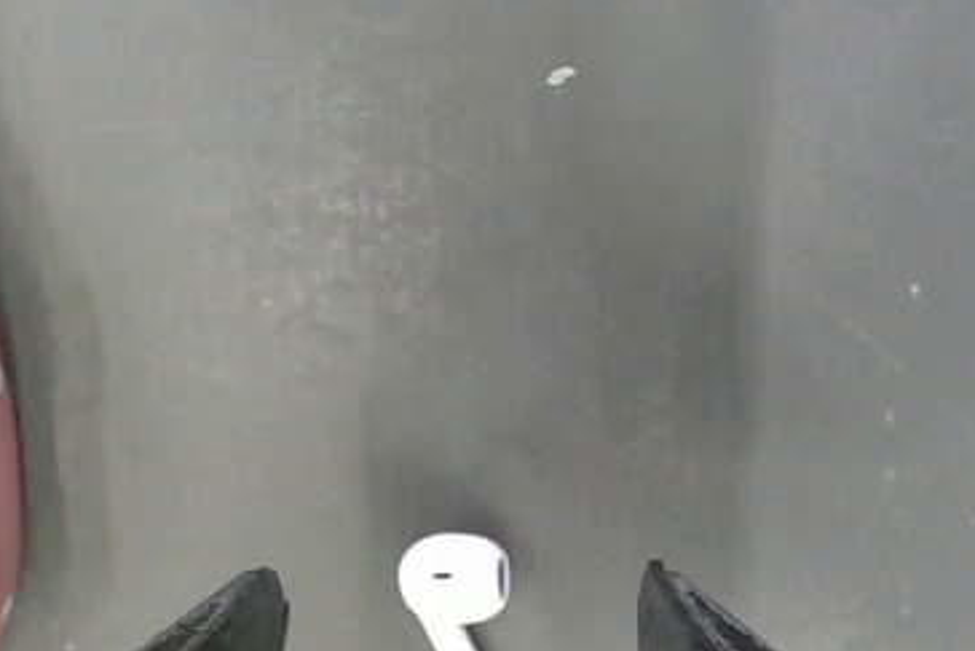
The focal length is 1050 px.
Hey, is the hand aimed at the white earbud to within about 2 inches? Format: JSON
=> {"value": true}
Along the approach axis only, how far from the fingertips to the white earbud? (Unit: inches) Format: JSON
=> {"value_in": 0.6}
